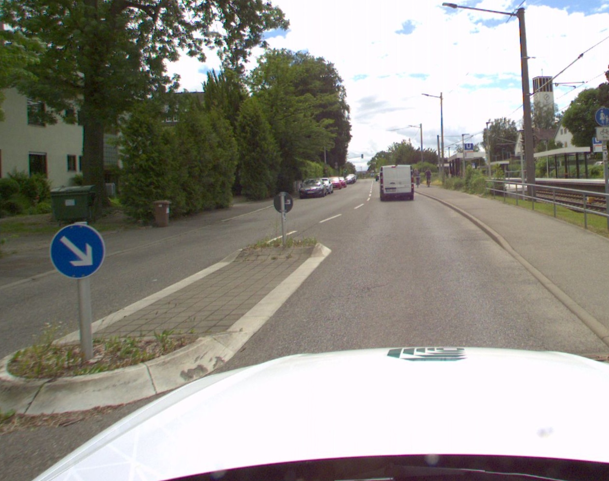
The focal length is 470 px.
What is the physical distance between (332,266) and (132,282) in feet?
10.4

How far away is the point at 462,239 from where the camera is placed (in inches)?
392

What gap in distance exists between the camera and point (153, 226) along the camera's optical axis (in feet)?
61.0

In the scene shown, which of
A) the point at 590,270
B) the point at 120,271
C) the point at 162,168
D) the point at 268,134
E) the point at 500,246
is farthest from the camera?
the point at 268,134

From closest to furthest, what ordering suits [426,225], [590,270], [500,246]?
1. [590,270]
2. [500,246]
3. [426,225]

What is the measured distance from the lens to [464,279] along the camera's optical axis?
628 centimetres

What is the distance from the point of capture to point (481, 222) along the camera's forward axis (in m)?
11.6

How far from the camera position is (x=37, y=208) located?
87.6ft

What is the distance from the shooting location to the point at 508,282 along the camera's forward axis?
19.8 ft

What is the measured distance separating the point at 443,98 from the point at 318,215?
28.5m

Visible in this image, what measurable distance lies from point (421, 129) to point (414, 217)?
60.3 m

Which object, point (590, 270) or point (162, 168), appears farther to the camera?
point (162, 168)

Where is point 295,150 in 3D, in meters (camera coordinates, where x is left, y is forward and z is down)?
(0.55, 41.90, -7.72)

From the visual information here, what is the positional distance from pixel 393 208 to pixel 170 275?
12248mm

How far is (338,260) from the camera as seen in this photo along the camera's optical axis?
8.32m

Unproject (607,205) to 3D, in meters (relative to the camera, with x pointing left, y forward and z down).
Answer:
(-15.47, 21.36, -1.55)

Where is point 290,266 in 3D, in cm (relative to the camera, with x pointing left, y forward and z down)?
(15, 815, 40)

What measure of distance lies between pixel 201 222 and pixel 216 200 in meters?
5.94

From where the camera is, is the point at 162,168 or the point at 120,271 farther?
the point at 162,168

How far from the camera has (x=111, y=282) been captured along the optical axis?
881 centimetres

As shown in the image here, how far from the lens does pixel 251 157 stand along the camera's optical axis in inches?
1313

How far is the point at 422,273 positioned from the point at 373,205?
51.2ft

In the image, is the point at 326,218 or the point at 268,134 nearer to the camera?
the point at 326,218
